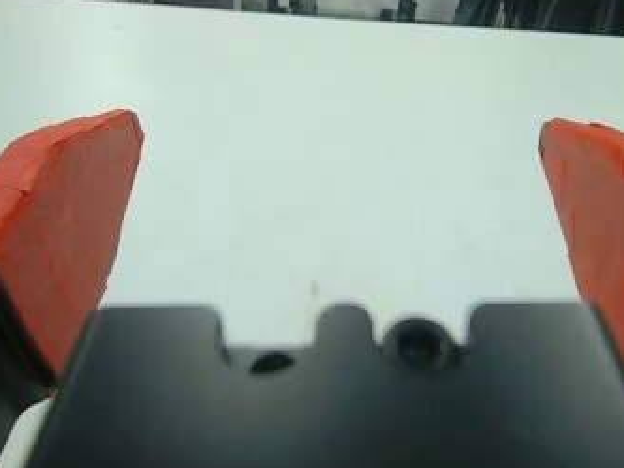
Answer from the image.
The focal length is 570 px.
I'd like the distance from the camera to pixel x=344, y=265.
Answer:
234 millimetres
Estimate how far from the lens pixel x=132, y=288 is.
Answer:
213 millimetres
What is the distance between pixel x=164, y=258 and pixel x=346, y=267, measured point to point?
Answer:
73 millimetres
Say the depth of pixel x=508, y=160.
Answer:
333 millimetres
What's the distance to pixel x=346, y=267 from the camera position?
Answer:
232 millimetres
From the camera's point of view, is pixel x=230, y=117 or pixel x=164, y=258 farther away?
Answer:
pixel x=230, y=117
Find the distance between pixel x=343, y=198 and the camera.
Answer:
280 millimetres
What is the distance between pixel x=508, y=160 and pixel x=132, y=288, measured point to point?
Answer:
229 millimetres
